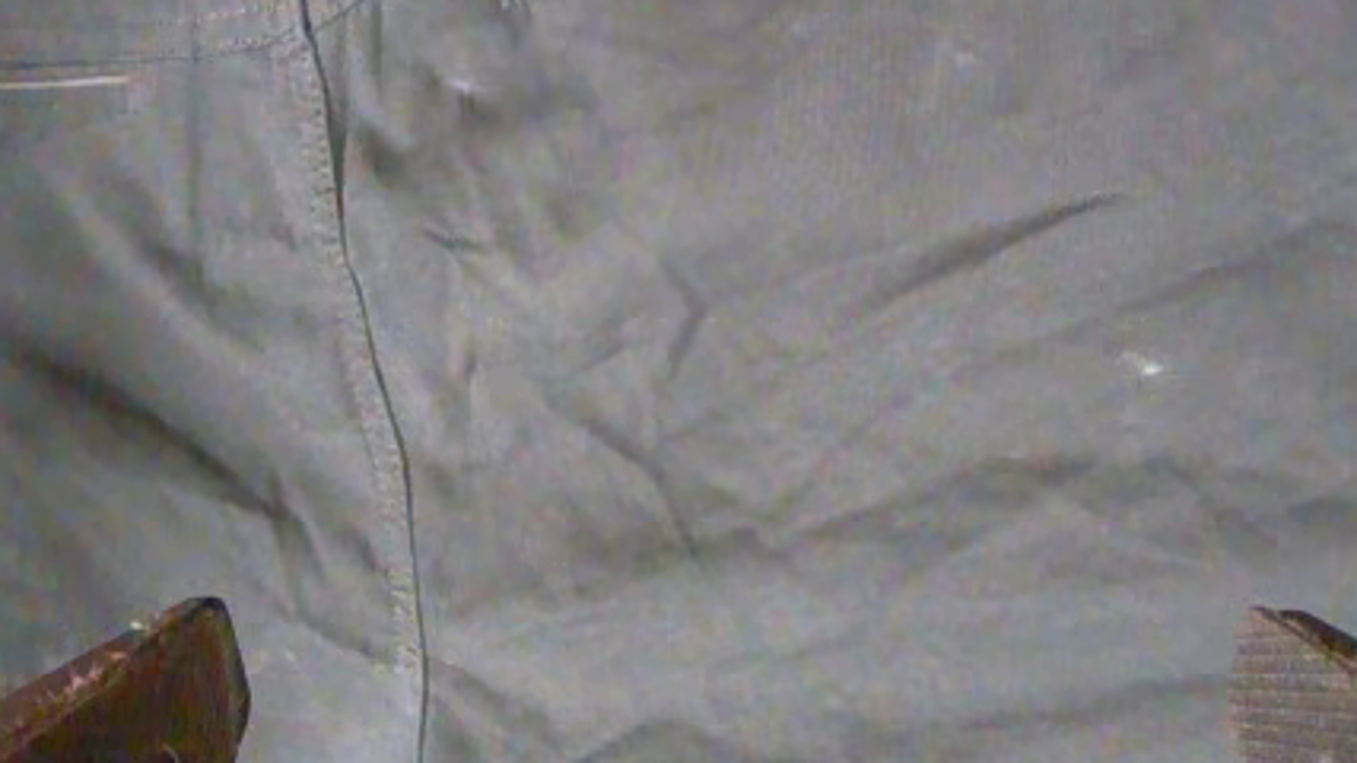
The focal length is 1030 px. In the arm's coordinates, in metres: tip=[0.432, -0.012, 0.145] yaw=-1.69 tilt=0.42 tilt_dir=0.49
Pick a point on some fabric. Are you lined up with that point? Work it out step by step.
Fabric: at (862, 252)
Spot straight below the gripper: (924, 372)
Offset right in the picture: about -0.015 m
Offset up in the picture: about 0.028 m
Picture right, in the arm's axes = (cos(yaw), sin(yaw)) = (cos(-1.69), sin(-1.69)) = (-0.119, -0.993)
Picture up, in the arm's axes = (-sin(yaw), cos(yaw)) = (0.993, -0.119)
Move = offset right * picture right + offset up * picture up = -0.015 * (-0.119, -0.993) + 0.028 * (0.993, -0.119) = (0.030, 0.012) m
Goal = tip + move = (0.432, -0.012) + (0.030, 0.012) = (0.462, 0.000) m
Distance to move = sqrt(0.030^2 + 0.012^2) = 0.032 m
Lined up (within 0.02 m)? 0.032 >= 0.02, so no
